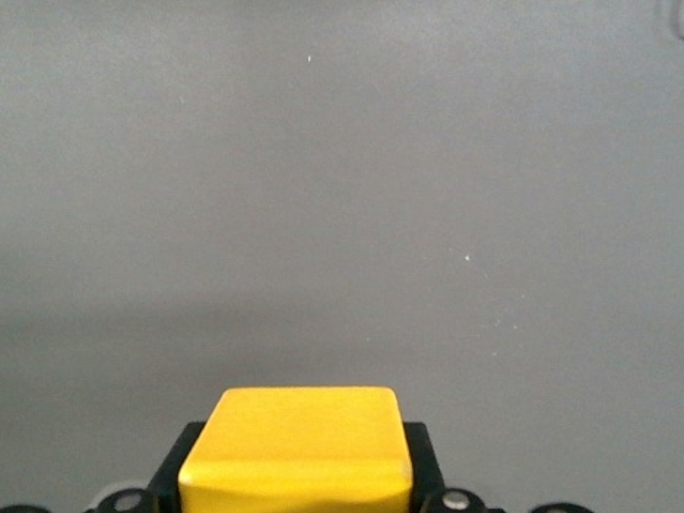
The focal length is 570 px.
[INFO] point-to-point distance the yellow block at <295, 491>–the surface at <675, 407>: 582 millimeters.
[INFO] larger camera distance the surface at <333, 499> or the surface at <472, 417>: The surface at <472, 417>.
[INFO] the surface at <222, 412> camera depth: 147 millimeters.
